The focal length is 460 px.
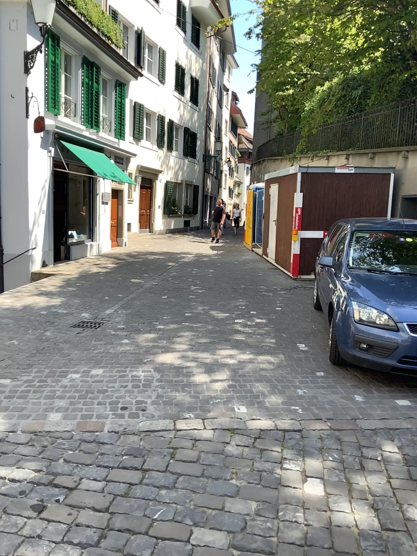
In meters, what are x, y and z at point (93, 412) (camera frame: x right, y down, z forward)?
(-0.87, 1.03, 3.48)

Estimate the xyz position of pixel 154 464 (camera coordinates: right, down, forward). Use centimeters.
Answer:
(-34, 115, 282)

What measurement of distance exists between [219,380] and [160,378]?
53cm

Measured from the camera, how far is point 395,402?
3.87m

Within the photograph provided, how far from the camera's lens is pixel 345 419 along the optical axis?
11.7 feet

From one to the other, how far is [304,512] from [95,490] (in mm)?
1129

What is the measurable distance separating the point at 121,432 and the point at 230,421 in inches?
31.5

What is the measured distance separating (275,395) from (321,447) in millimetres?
852

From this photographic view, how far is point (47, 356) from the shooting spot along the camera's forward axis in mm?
4590

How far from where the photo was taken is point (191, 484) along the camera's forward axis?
2.63 metres

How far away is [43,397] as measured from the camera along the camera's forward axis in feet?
12.1

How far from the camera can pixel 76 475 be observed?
2678 millimetres

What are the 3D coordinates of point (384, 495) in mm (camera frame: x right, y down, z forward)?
(986, 1233, 2604)

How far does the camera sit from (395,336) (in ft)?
12.8

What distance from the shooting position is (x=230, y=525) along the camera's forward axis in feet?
7.56

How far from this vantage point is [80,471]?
272 cm
